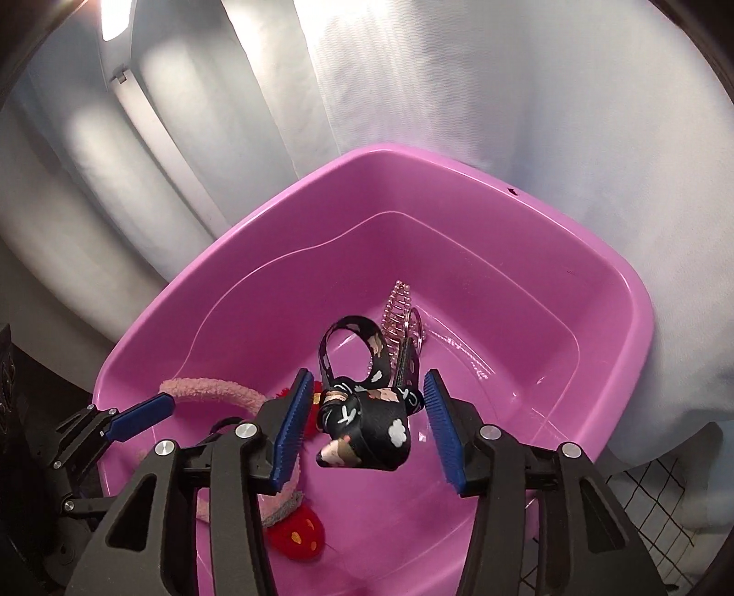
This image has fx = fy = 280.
Estimate depth: the spot at pixel (x=456, y=386).
1) 27 cm
2) 17 cm

1

What depth does the camera see the spot at pixel (x=534, y=209) at?
1) 13 cm
2) 26 cm

1

Distance of the spot at pixel (x=505, y=128) relative to the tub at (x=459, y=160)?
1) 13 cm
2) 2 cm
3) 4 cm
4) 7 cm

3

